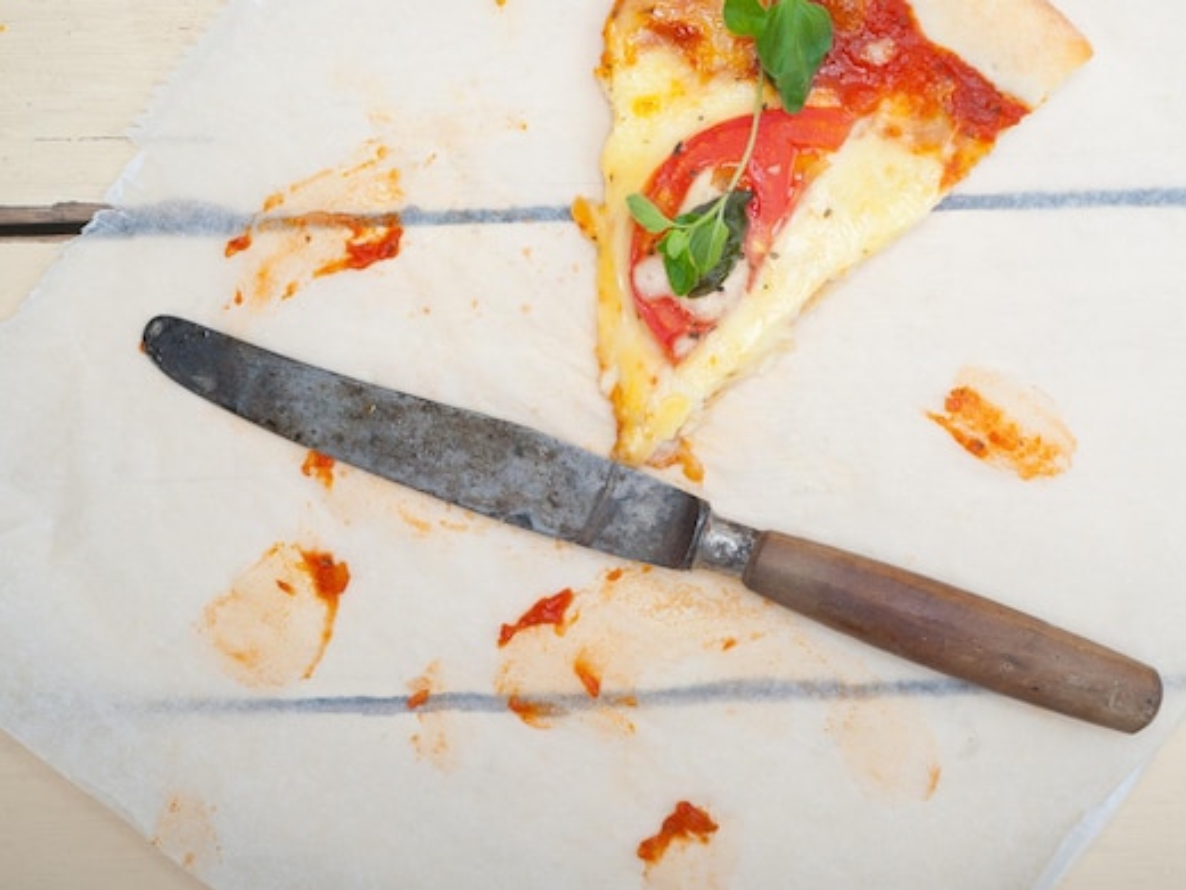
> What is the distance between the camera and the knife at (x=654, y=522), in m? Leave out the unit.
0.427
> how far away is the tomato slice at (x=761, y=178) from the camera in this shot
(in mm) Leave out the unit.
423
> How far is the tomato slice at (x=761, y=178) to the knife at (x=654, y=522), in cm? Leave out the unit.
7.6
